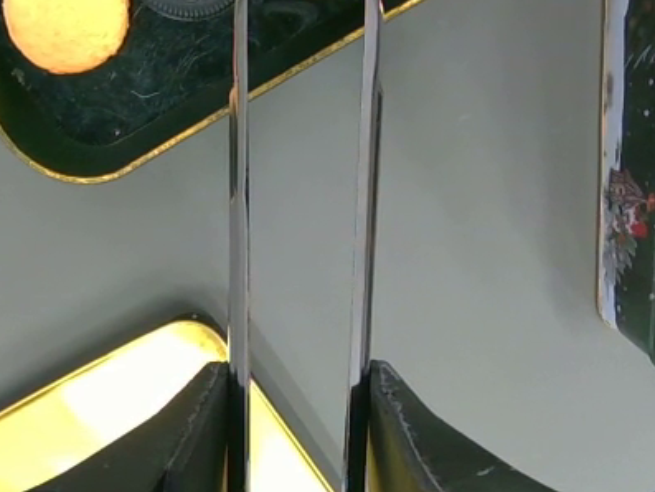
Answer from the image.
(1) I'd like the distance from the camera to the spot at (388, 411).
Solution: 112 mm.
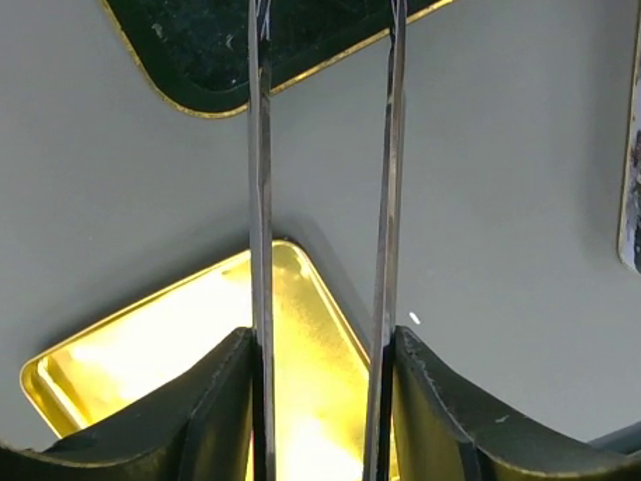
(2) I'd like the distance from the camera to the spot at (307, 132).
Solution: 261 mm.
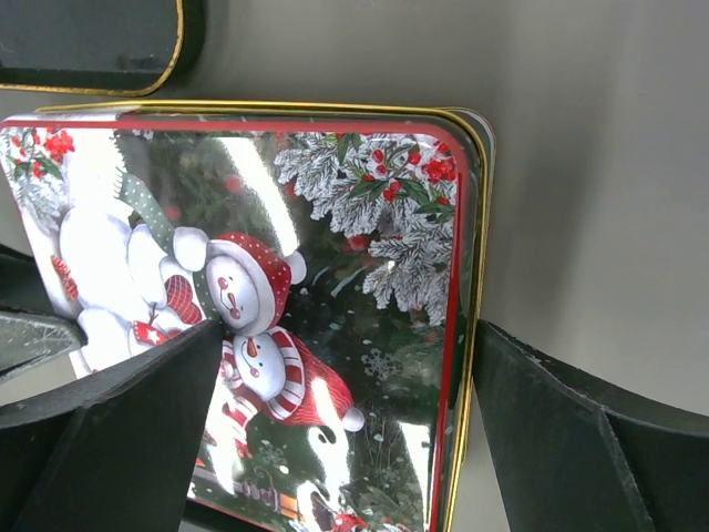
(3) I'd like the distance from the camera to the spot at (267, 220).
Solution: 126 mm.
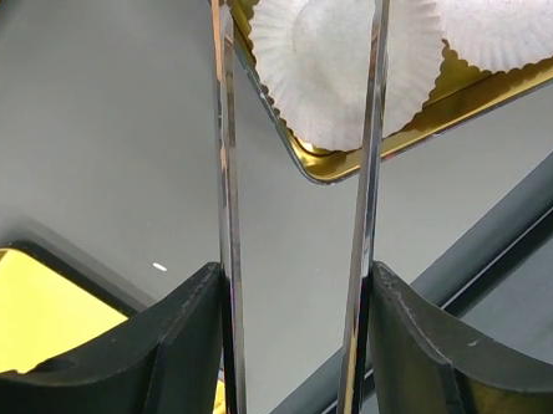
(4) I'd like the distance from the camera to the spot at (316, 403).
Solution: 329 mm.
